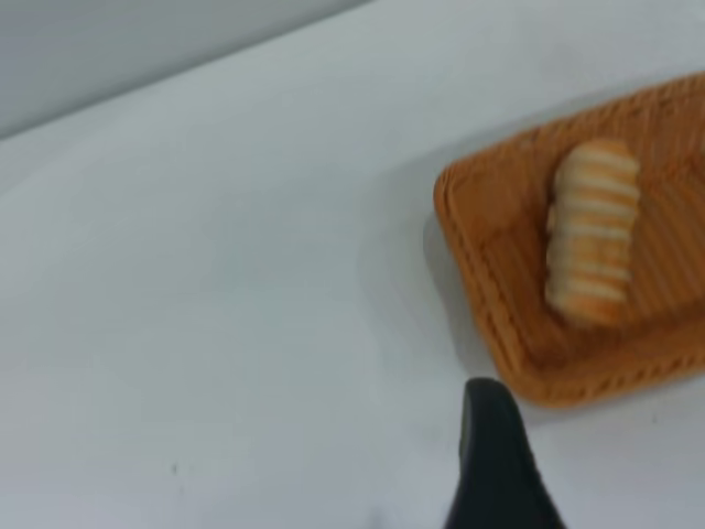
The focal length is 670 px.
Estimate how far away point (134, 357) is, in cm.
56.9
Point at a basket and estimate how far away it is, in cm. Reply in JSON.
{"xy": [484, 298], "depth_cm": 47.3}
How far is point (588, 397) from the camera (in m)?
0.439
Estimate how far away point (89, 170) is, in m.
0.638
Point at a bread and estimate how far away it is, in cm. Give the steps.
Pixel: (593, 245)
Endpoints: (580, 324), (602, 139)
Size in pixels = sqrt((602 - 580)**2 + (324 - 139)**2) = 186 px
True size ~ 14.6 cm
Depth = focal length * true size / size in pixels = 670 * 14.6 / 186 = 52.6 cm
